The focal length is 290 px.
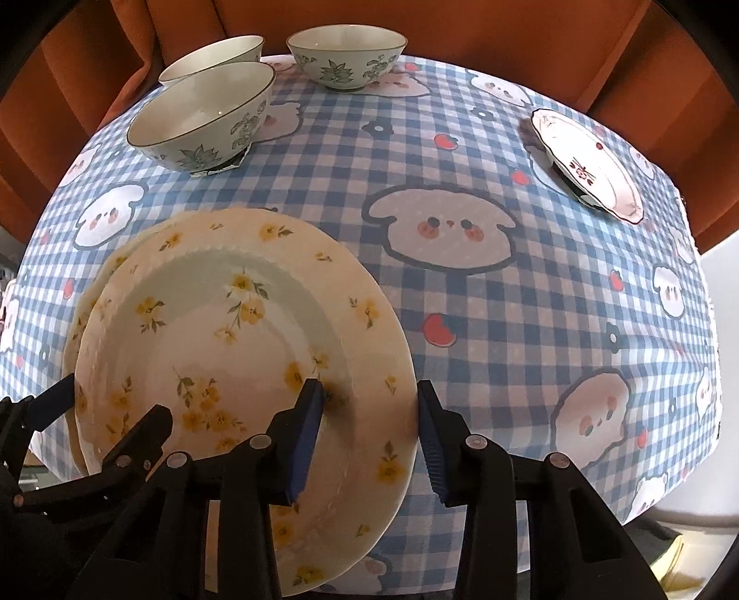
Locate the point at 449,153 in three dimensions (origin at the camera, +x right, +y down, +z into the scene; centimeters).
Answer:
(7.6, -15.1, 22.4)

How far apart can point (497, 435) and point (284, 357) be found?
0.136 meters

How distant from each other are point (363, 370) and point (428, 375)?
6.4 cm

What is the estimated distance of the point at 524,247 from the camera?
199 mm

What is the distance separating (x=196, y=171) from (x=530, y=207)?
0.285m

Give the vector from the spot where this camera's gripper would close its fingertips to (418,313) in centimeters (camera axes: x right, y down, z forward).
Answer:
(3.0, -3.9, 4.6)

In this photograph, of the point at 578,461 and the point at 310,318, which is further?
the point at 578,461

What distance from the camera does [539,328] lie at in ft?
0.587

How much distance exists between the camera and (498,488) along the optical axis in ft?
0.183

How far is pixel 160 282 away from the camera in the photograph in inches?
5.07

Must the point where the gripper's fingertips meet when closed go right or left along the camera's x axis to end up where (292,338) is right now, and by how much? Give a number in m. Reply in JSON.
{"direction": "left", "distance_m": 0.038}

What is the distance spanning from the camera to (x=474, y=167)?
22.1 centimetres

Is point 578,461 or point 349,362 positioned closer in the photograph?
point 349,362

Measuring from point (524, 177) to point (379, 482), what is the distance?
28.3 centimetres

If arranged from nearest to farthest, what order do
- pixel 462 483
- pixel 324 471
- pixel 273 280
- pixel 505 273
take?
1. pixel 462 483
2. pixel 324 471
3. pixel 273 280
4. pixel 505 273

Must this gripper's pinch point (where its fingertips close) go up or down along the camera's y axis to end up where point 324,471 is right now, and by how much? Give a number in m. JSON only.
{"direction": "down", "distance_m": 0.032}

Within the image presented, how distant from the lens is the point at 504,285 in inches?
7.34

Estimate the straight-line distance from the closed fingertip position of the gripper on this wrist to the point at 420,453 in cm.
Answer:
5.7

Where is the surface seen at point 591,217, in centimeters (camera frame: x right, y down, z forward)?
(24.2, -10.7, 22.3)

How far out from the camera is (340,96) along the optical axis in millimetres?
245

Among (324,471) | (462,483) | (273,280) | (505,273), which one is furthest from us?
(505,273)

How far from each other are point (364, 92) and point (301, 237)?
0.814ft

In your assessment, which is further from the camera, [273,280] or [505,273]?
[505,273]

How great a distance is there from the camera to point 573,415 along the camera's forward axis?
161 mm

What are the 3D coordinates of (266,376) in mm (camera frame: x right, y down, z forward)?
(-51, 30, 136)

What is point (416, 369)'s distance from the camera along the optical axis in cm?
16.5

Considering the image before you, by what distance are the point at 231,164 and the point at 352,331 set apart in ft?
0.624
